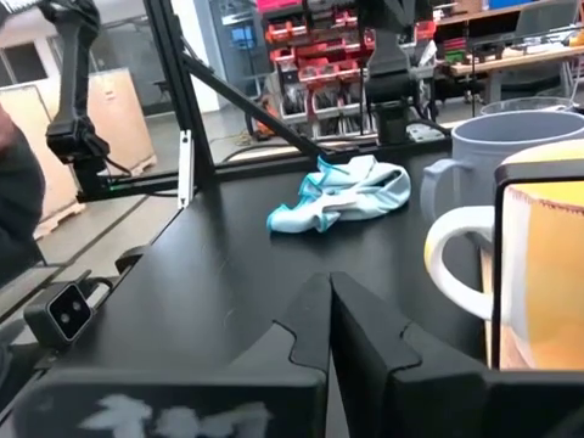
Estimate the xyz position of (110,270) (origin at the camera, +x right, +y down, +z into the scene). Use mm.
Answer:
(-1024, 291, 2204)

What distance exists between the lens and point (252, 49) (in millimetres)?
4766

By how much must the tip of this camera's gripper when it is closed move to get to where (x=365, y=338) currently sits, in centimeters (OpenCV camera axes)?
(0.4, 0.2, -3.9)

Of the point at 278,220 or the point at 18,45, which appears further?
the point at 18,45

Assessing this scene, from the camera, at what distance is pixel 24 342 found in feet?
2.539

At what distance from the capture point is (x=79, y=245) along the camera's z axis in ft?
8.608

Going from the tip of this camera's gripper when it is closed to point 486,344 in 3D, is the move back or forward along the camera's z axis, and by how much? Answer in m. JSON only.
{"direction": "forward", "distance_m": 0.166}

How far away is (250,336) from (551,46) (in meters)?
2.414

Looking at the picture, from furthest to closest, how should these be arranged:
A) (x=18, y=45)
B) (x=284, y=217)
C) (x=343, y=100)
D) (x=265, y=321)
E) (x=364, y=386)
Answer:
(x=18, y=45)
(x=343, y=100)
(x=284, y=217)
(x=265, y=321)
(x=364, y=386)

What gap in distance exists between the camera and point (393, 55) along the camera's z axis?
649 millimetres

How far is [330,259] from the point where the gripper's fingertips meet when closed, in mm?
306

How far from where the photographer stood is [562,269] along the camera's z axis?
0.150 meters

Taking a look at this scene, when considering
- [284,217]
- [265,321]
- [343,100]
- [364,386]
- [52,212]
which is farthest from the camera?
[52,212]

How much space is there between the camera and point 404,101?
2.149ft

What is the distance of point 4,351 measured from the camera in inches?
26.45

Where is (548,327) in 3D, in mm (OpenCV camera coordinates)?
(110, 47, 168)

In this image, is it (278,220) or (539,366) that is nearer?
(539,366)

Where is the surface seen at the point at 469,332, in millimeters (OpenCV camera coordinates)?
(130, 84, 289)

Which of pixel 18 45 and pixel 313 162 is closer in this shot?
pixel 313 162

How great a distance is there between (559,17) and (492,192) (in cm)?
346.0

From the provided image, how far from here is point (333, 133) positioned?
219.4 centimetres

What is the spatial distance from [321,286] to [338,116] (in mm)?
2132

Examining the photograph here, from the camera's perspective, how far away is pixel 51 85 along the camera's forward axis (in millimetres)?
3179

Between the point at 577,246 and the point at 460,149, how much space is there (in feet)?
0.472

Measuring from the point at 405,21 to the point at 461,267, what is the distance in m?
0.250

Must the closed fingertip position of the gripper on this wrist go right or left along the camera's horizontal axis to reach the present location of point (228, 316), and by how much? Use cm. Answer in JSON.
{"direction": "left", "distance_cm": 6.7}

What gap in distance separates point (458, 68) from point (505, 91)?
0.584 meters
